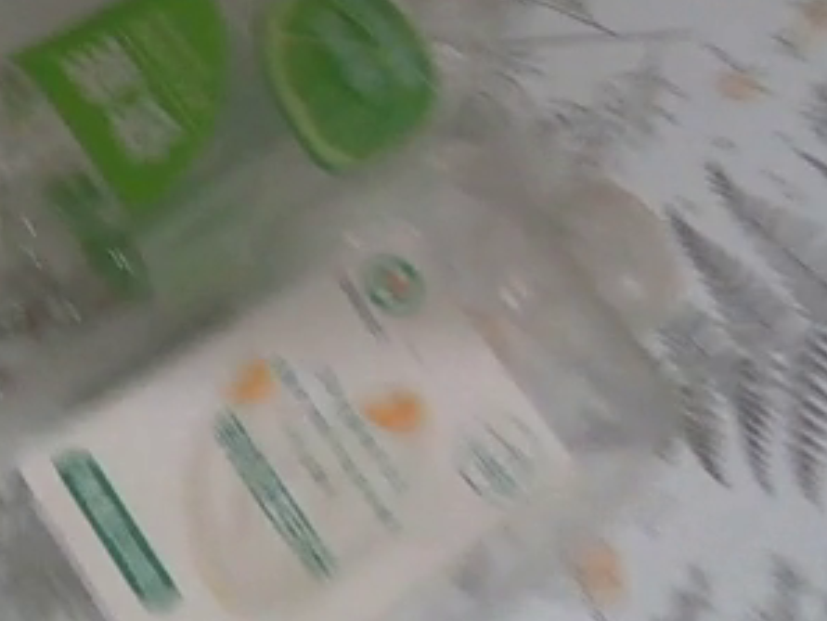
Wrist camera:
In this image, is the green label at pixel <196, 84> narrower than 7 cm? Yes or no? Yes
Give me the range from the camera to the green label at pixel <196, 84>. 20.9 cm
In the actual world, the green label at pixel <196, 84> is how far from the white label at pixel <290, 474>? 7.6 cm
